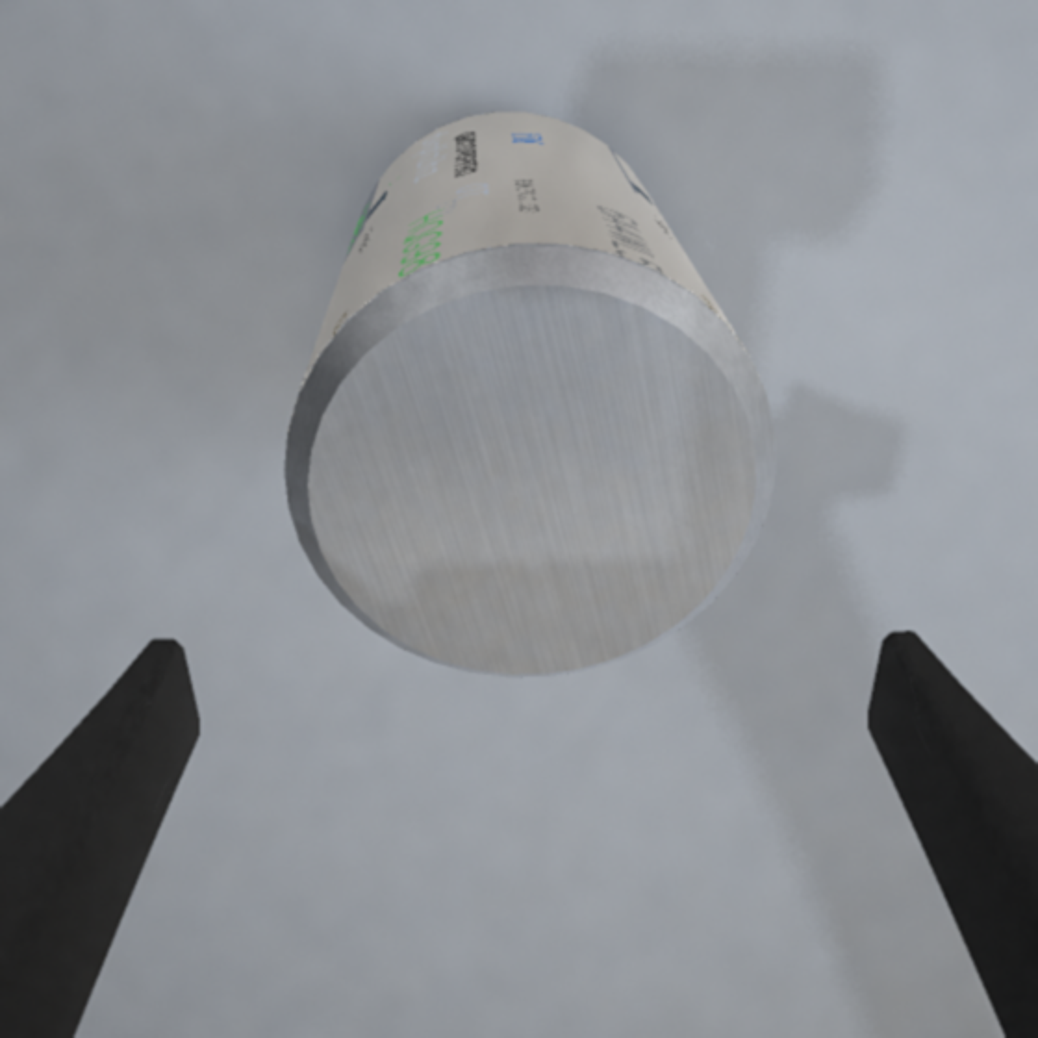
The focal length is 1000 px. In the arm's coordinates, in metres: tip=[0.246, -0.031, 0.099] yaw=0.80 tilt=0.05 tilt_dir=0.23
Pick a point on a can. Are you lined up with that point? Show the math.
Can: pixel (525, 412)
Where the gripper would land: (517, 507)
Offset right in the image ≈ 0.002 m
Offset up in the image ≈ 0.016 m
Image right, in the arm's axes = (cos(yaw), sin(yaw)) = (cos(0.80), sin(0.80)) = (0.697, 0.717)
Image up, in the arm's axes = (-sin(yaw), cos(yaw)) = (-0.717, 0.697)
Move = offset right * image right + offset up * image up = 0.002 * (0.697, 0.717) + 0.016 * (-0.717, 0.697) = (-0.010, 0.013) m
New position = tip + move = (0.246, -0.031) + (-0.010, 0.013) = (0.236, -0.018) m
Distance to move = sqrt((-0.010)^2 + 0.013^2) = 0.016 m
Lined up (within 0.02 m)? 0.016 < 0.02, so yes
